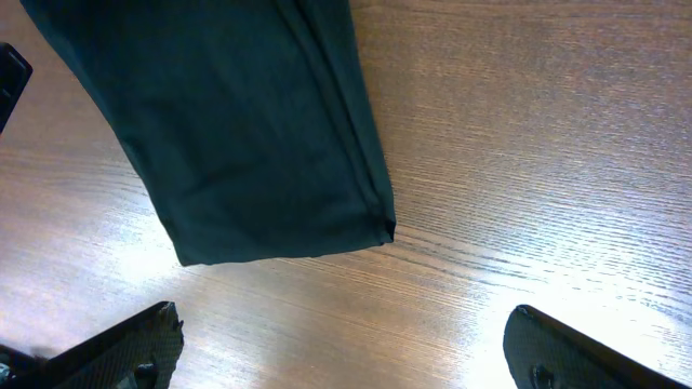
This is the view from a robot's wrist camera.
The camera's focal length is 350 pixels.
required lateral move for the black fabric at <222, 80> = left
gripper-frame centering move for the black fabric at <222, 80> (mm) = left 86, then up 41
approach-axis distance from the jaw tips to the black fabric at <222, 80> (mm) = 183
